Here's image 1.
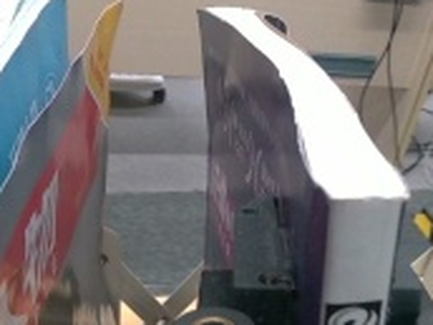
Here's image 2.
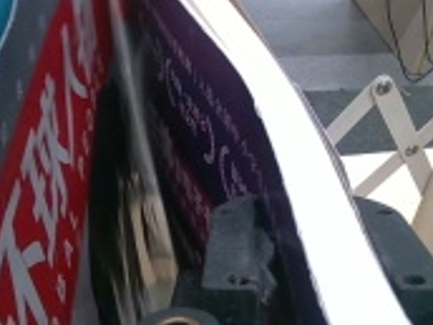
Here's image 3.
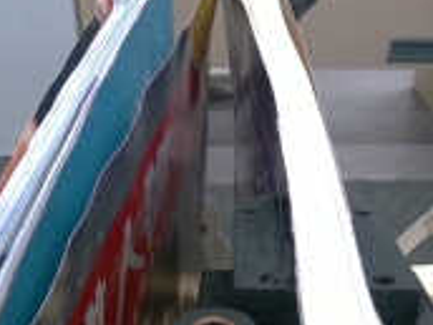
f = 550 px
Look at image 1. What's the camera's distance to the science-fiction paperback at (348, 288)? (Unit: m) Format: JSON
{"result_m": 0.06}
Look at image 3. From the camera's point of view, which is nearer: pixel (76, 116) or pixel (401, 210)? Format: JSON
{"result": "pixel (76, 116)"}
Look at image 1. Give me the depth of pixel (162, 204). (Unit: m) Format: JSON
{"result_m": 1.56}
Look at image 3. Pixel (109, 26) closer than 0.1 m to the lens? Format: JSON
{"result": false}
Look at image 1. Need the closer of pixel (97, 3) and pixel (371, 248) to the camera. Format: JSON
{"result": "pixel (371, 248)"}
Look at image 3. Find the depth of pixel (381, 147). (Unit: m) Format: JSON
{"result_m": 1.81}
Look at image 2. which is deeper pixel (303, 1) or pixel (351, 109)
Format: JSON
{"result": "pixel (303, 1)"}
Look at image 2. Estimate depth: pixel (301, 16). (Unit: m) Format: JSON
{"result_m": 2.04}
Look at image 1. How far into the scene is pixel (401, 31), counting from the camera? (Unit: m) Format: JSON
{"result_m": 1.52}
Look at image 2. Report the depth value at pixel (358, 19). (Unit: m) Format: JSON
{"result_m": 2.05}
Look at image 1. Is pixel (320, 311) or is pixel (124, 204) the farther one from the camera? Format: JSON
{"result": "pixel (124, 204)"}
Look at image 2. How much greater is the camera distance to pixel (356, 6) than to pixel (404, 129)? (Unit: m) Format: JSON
{"result_m": 1.79}
